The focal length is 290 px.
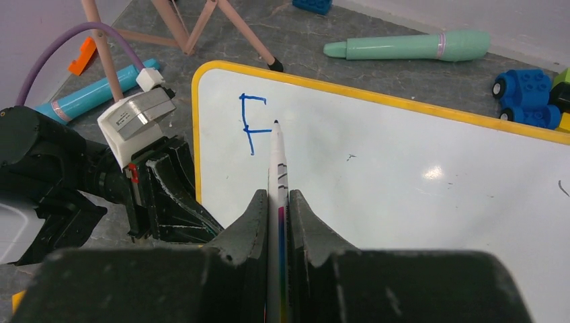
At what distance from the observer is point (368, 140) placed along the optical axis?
0.209 m

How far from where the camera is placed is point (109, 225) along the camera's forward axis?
1.388 ft

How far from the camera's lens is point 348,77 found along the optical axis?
459mm

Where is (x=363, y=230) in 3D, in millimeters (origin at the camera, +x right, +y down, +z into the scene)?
(68, 58, 247)

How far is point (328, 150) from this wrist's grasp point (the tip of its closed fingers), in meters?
0.086

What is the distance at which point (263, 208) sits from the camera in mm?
114

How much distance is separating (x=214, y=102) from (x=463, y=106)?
37.1cm

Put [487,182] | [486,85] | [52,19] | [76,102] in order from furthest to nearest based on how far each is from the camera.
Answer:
[52,19] → [76,102] → [486,85] → [487,182]

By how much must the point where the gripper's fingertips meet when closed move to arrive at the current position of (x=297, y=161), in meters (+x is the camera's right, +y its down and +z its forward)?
(0.012, -0.018, 0.087)

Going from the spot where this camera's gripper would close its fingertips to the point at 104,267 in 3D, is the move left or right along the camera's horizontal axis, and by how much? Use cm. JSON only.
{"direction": "left", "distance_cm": 1.9}

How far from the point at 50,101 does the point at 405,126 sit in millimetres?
591

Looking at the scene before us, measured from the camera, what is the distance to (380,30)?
1.578ft

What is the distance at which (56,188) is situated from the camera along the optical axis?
273 millimetres

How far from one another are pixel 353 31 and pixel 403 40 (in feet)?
0.293

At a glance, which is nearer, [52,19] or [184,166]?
[184,166]

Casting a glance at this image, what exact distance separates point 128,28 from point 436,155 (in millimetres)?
584

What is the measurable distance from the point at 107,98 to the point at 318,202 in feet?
1.386

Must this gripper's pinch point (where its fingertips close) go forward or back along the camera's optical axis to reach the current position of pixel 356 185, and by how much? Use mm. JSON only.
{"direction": "forward", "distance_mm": 80}

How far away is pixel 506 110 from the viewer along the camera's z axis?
0.394 metres

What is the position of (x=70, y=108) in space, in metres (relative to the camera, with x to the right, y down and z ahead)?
(-0.343, -0.088, 0.462)

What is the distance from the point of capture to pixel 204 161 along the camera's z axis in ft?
0.884

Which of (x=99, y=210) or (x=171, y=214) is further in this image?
(x=99, y=210)

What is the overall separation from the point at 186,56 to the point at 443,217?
470mm

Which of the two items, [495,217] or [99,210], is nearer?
[495,217]

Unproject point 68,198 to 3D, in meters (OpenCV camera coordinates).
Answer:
(-0.218, 0.036, 0.292)

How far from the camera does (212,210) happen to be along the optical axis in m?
0.297

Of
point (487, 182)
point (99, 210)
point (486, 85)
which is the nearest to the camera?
point (487, 182)
